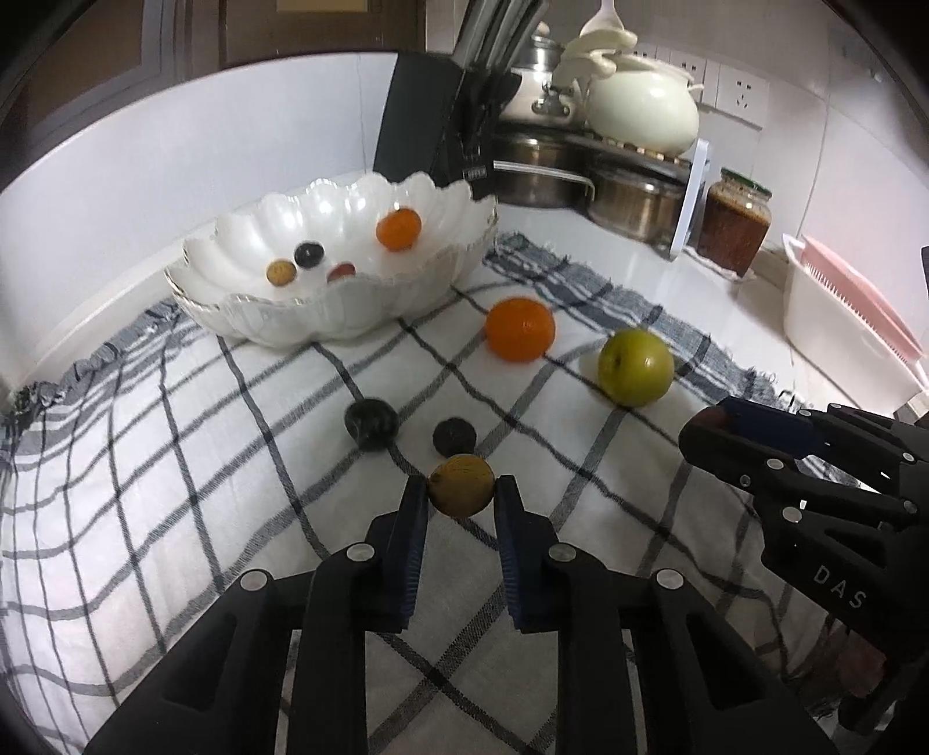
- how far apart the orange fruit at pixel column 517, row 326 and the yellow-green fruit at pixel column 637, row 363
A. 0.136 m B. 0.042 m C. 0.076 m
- C. 0.076 m
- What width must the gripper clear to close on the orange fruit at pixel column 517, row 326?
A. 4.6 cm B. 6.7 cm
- A. 4.6 cm
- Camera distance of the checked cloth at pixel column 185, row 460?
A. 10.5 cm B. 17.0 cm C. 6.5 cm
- B. 17.0 cm
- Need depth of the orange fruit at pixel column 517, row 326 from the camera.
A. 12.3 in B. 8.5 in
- B. 8.5 in
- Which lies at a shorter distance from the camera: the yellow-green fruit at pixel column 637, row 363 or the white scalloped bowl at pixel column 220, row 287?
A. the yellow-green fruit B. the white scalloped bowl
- A. the yellow-green fruit
